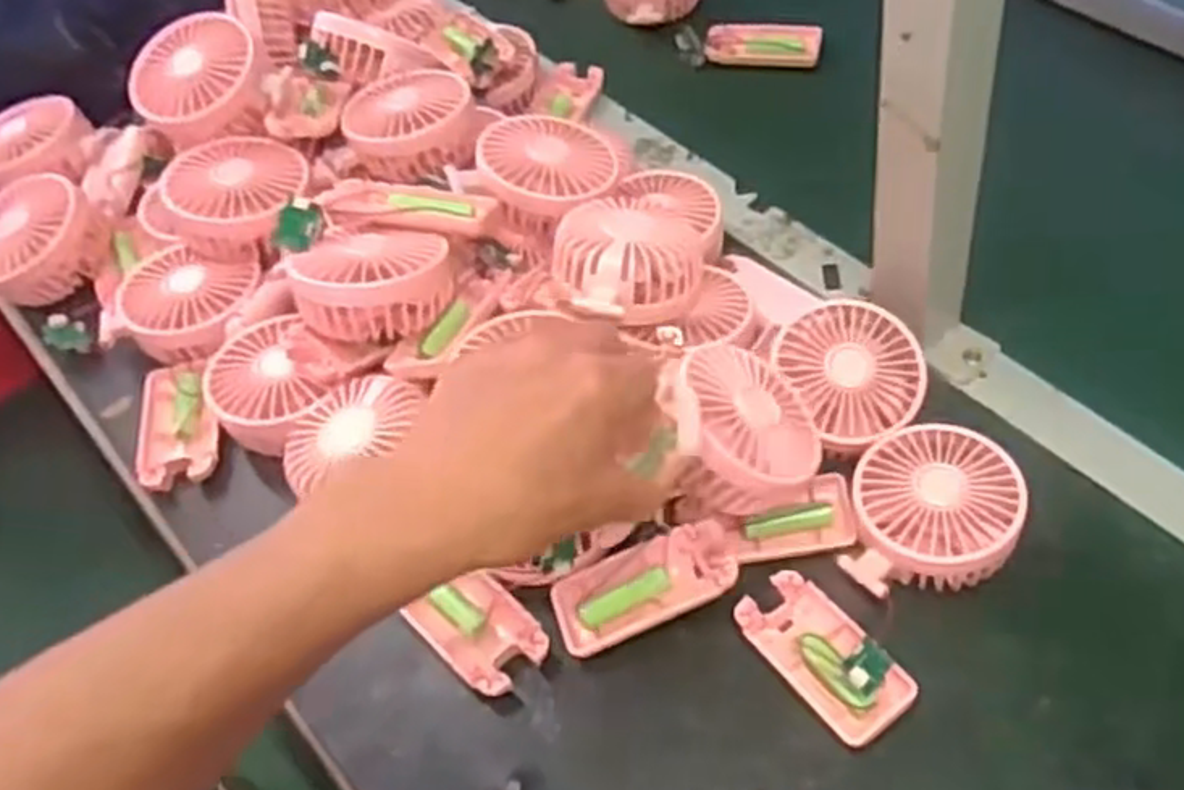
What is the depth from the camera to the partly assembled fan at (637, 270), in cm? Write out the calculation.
Edges: (550, 264), (706, 264)
Actual size across the line of sight ≈ 9.0 cm
Size in pixels = 706 - 550 = 156 px
Focal length ≈ 1060 px
Depth = focal length × actual size / size in pixels = 1060 × 9.0 / 156 = 61.2 cm
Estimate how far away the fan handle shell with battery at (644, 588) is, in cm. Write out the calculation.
Edges: (558, 626), (735, 544)
Actual size across the line of sight ≈ 10.0 cm
Size in pixels = √((735 - 558)² + (626 - 544)²) = 195 px
Depth = focal length × actual size / size in pixels = 1060 × 10.0 / 195 = 54.4 cm
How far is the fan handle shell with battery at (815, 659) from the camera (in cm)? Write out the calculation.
Edges: (770, 577), (900, 717)
Actual size across the line of sight ≈ 9.4 cm
Size in pixels = √((900 - 770)² + (717 - 577)²) = 191 px
Depth = focal length × actual size / size in pixels = 1060 × 9.4 / 191 = 52.2 cm
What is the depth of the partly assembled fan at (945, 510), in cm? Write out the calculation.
Edges: (853, 509), (1029, 509)
Actual size across the line of sight ≈ 9.2 cm
Size in pixels = 1029 - 853 = 176 px
Depth = focal length × actual size / size in pixels = 1060 × 9.2 / 176 = 55.4 cm
